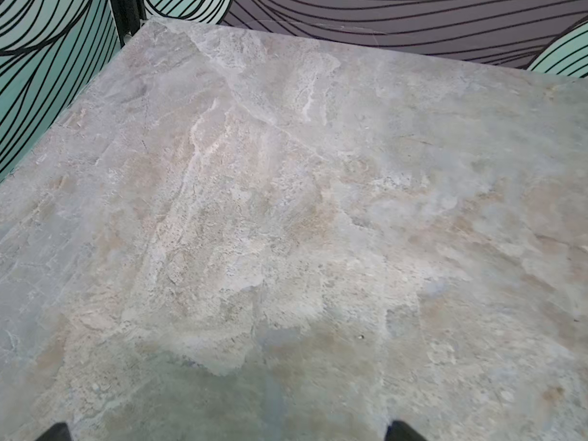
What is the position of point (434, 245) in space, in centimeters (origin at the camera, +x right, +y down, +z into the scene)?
(8.4, 1.6, 22.6)

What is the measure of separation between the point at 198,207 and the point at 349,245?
10.1cm

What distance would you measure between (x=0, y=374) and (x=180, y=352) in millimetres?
89

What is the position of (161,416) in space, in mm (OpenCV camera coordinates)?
(-61, 84, 134)

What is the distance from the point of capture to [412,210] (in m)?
0.24

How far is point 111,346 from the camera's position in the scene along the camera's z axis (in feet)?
0.48

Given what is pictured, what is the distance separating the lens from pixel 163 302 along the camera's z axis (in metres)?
0.17

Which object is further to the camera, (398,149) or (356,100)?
(356,100)

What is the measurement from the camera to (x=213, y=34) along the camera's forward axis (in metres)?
0.36

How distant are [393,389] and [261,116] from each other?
0.21 metres

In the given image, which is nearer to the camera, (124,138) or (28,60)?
(124,138)

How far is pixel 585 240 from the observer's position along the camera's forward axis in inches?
9.84

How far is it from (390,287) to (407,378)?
4.8cm

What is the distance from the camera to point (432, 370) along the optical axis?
175 mm

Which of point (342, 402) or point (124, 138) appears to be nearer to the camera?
point (342, 402)

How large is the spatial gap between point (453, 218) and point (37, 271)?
0.27 meters

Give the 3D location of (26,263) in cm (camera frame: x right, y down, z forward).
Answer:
(-15.9, 2.3, 16.4)

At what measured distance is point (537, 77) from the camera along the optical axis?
378mm

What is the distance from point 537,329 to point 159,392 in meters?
0.20

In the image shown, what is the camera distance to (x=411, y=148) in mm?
285

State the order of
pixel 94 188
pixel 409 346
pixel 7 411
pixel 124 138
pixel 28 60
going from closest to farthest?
pixel 7 411 < pixel 409 346 < pixel 94 188 < pixel 124 138 < pixel 28 60

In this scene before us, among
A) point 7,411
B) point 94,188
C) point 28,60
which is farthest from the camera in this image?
point 28,60

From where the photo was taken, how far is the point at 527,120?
0.33 m
